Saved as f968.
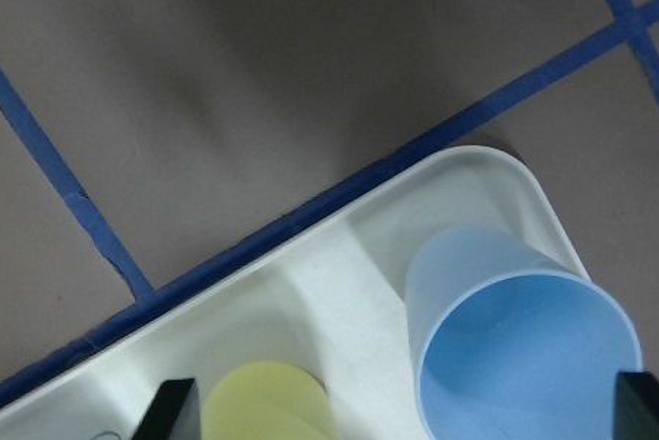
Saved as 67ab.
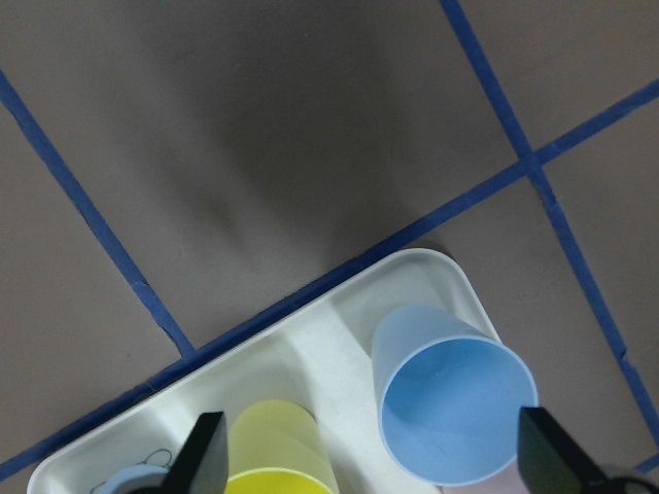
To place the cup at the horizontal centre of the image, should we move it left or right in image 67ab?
left
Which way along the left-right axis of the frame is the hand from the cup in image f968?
left
